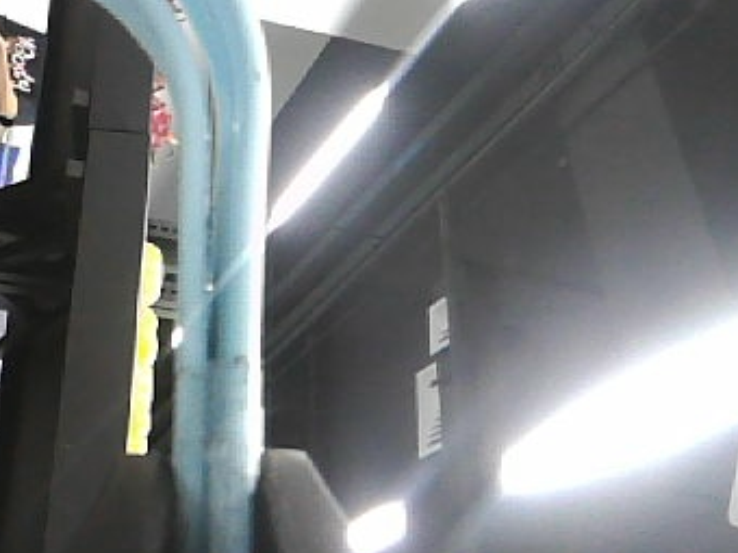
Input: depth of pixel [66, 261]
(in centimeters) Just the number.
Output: 182.8
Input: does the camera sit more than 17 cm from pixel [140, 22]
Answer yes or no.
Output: No
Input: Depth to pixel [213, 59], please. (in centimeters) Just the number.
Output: 11.5
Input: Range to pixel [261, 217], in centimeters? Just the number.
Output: 12.4
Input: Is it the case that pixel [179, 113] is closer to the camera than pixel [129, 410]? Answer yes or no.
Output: Yes
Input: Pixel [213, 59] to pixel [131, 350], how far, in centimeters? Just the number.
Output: 140.5
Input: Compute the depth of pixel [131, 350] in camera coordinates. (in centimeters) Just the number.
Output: 147.7
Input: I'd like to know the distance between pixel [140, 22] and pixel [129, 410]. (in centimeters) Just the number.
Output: 136.0
